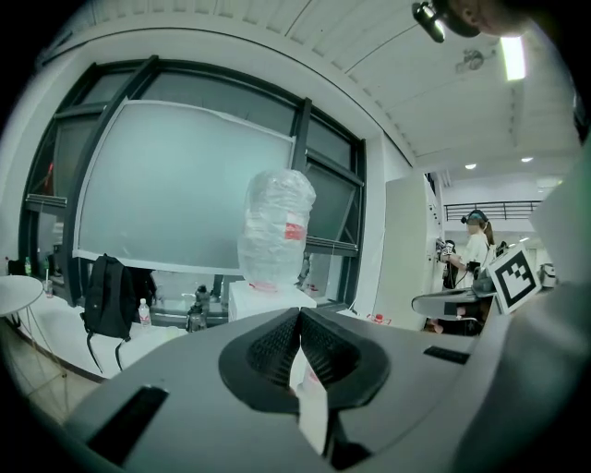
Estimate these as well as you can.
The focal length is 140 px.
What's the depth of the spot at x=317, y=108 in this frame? 49.0 inches
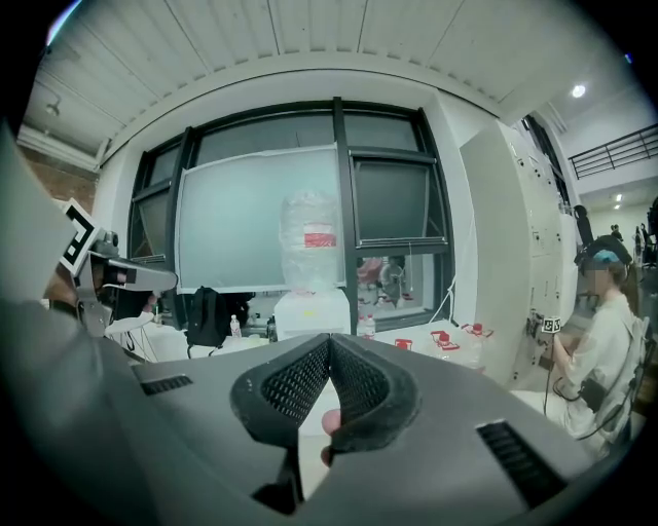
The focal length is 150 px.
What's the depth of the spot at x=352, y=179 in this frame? 45.8 inches
